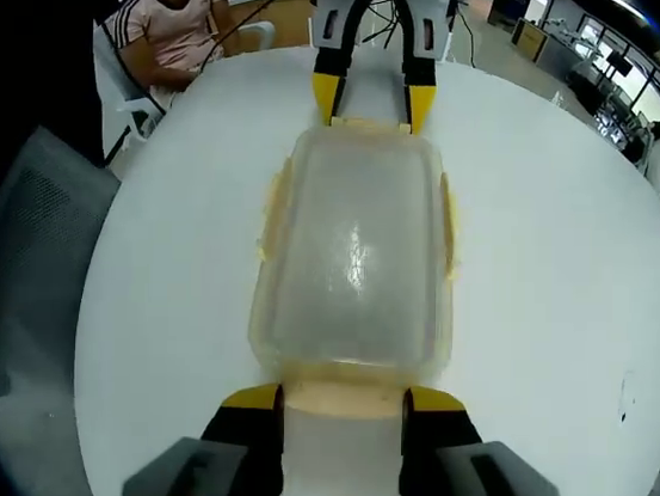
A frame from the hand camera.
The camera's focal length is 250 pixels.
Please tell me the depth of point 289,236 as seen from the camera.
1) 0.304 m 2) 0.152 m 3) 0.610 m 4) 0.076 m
2
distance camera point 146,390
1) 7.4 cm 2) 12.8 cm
2
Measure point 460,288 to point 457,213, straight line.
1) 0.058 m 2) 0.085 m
1
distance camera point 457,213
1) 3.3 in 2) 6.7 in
2
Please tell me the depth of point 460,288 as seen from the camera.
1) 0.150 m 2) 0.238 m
1
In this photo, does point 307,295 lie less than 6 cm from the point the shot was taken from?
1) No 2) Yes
1
